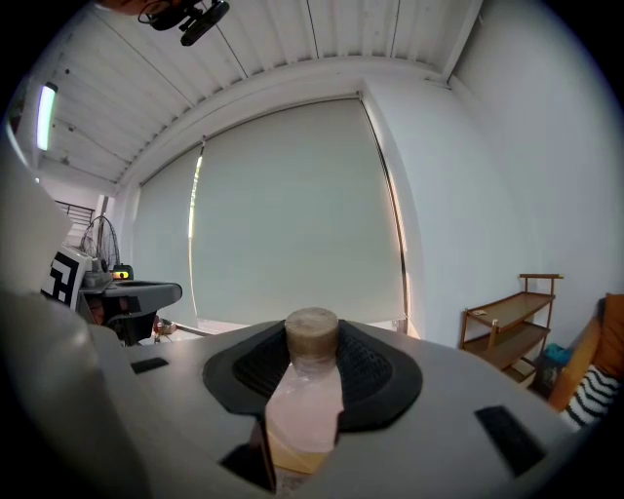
> Guess how far the brown cap at (312, 331) is from the lens.
(A) 5.2in
(B) 11.7in
(C) 7.8in
(D) 3.4in
(D) 3.4in
> Measure how far pixel (418, 154) and the brown cap at (312, 331) are from each other.
(A) 43.1in
(B) 20.3in
(A) 43.1in
> the depth at pixel (235, 227)?
(A) 91.0in
(B) 62.2in
(C) 42.6in
(D) 29.1in
(C) 42.6in
> How far is pixel (352, 113) from where the picture was taken?
(A) 118.8in
(B) 40.1in
(C) 69.0in
(B) 40.1in
> what depth is pixel (418, 154) at
(A) 226.8in
(B) 112.6in
(C) 55.9in
(D) 27.8in
(D) 27.8in
> What distance is pixel (193, 158) from the camera at?
(A) 23.7in
(B) 48.7in
(B) 48.7in
